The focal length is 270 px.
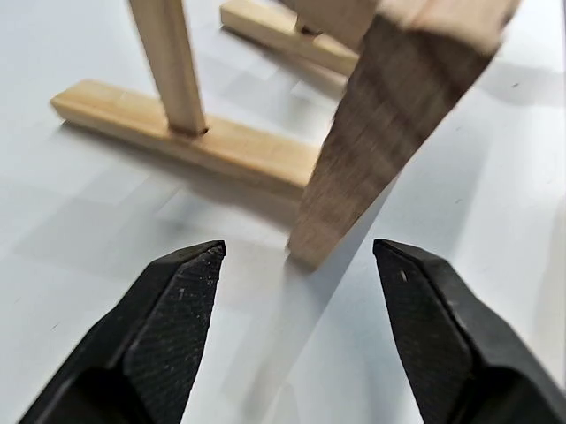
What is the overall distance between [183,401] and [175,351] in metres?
0.015

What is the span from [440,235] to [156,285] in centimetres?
18.7

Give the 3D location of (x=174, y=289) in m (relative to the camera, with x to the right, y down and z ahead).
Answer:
(-0.028, 0.015, 0.065)

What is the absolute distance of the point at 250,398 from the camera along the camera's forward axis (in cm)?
12.9

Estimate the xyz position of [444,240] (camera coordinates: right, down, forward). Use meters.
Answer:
(0.107, 0.008, 0.188)

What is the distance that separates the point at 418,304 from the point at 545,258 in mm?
190

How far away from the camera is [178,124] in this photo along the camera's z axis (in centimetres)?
17.9

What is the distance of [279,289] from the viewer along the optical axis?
0.154m

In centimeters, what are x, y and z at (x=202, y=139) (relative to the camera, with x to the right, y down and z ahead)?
(-6.0, -6.0, 18.0)

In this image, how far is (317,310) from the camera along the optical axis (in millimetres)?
150

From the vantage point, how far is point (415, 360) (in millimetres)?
69

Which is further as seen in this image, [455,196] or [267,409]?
[455,196]

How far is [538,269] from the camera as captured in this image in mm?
184

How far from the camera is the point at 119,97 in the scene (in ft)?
0.643

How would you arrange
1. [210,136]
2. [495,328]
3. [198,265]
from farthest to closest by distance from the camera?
[210,136]
[198,265]
[495,328]

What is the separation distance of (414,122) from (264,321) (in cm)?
11.8

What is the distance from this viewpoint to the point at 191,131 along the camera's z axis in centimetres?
17.9

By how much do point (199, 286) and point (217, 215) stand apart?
0.101 metres

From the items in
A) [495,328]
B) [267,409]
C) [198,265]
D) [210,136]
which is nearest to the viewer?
[495,328]

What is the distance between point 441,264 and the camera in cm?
6.8

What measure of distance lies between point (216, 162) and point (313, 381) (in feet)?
0.471

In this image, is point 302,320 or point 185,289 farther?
point 302,320

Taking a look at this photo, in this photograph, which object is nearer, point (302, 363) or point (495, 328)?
point (495, 328)
